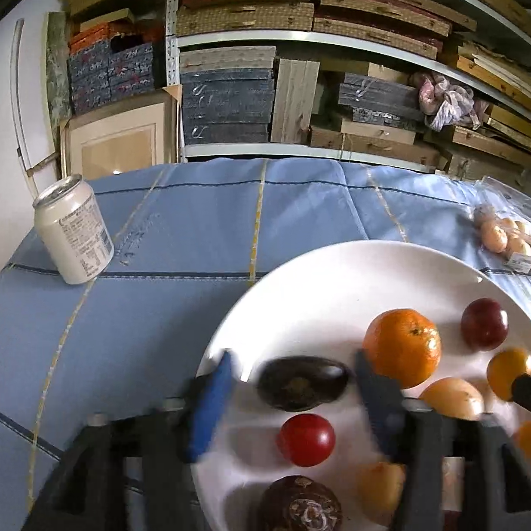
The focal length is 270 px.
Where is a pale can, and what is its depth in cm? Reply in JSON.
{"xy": [77, 212], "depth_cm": 15.1}
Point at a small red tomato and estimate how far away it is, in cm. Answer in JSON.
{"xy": [306, 439], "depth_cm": 10.4}
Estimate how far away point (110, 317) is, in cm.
17.0
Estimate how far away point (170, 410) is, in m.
0.071
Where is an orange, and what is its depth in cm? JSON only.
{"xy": [401, 344], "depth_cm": 12.6}
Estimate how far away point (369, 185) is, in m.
0.339
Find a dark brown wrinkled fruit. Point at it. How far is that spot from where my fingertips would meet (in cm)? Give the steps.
Where the fingertips would meet: pixel (294, 355), depth ≈ 13.1 cm
Dark brown wrinkled fruit: pixel (301, 383), depth ≈ 10.5 cm
Ahead = object depth − fingertip depth = 10.5 − 13.1 = -2.6 cm
Right of the fingertips ≈ 0.3 cm
Down from the fingertips ≈ 0.5 cm
Straight-line distance = √(ahead² + right² + down²) = √((-2.6)² + 0.3² + 0.5²) = 2.7 cm
